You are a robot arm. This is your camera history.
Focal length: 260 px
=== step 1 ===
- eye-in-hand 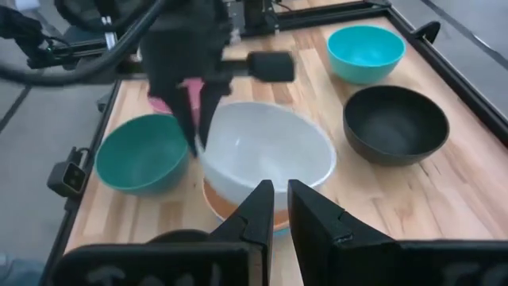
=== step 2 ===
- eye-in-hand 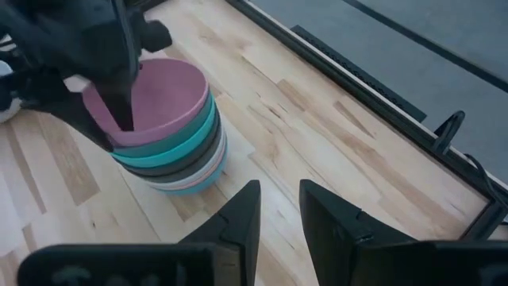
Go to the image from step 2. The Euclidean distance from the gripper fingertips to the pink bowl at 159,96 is 30.0 centimeters.
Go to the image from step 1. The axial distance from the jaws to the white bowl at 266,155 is 20.1 centimeters.
